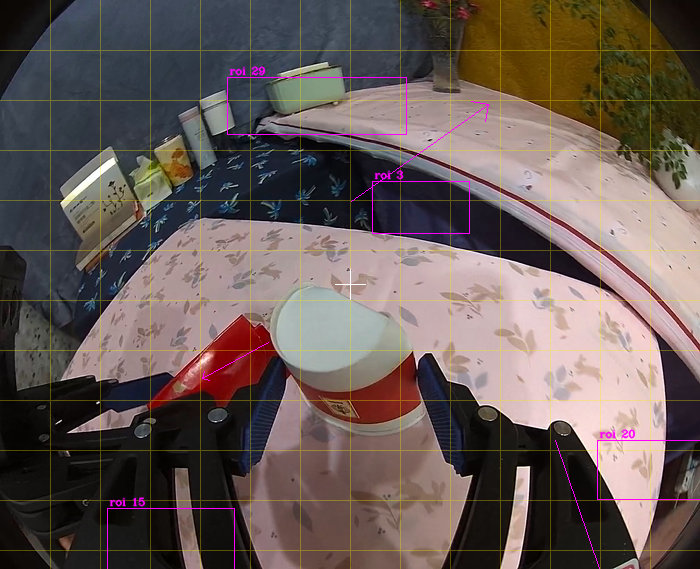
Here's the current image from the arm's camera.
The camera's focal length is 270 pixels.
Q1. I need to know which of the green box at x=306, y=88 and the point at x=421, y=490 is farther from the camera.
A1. The green box at x=306, y=88.

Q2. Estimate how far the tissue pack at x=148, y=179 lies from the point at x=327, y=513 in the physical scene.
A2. 76 centimetres.

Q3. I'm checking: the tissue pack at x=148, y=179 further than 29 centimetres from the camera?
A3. Yes.

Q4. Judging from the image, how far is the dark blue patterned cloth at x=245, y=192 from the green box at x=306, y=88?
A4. 34 centimetres.

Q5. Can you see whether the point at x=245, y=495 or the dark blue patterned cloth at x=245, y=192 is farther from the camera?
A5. The dark blue patterned cloth at x=245, y=192.

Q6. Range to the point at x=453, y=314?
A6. 19 centimetres.

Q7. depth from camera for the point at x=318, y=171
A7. 53 centimetres.

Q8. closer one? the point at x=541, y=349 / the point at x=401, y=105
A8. The point at x=541, y=349.

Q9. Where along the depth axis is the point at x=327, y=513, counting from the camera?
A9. 12 centimetres.

